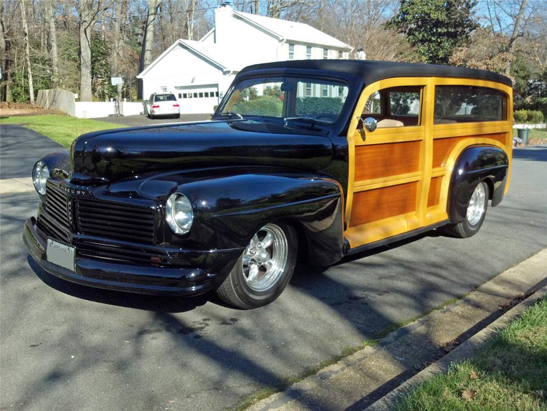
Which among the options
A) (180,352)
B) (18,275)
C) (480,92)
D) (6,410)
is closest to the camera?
(6,410)

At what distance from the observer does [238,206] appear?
3812 mm

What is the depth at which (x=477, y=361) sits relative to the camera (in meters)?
3.34

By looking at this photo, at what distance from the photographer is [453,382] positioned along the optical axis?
3082mm

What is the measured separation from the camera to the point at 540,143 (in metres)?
24.8

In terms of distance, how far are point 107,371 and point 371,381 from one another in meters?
1.54

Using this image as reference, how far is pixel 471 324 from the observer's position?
4191 millimetres

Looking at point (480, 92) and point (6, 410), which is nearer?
point (6, 410)

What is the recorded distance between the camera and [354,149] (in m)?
4.84

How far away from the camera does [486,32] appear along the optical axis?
32000 millimetres

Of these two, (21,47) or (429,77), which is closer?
(429,77)

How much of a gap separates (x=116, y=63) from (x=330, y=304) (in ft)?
161

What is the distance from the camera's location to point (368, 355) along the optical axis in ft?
11.9

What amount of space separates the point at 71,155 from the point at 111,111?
3403 centimetres

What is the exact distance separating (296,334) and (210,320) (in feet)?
2.14

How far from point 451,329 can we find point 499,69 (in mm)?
30157

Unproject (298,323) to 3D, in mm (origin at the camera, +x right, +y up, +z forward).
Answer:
(179, -845, 4145)

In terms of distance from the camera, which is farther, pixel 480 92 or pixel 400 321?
pixel 480 92

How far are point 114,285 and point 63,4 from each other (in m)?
50.9

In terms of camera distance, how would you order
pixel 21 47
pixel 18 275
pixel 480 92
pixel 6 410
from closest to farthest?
pixel 6 410 < pixel 18 275 < pixel 480 92 < pixel 21 47

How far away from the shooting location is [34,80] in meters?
45.7

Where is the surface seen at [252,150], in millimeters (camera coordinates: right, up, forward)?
(-161, 416, 4402)

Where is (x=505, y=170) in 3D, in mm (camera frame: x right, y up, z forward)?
(2755, 413, 6844)
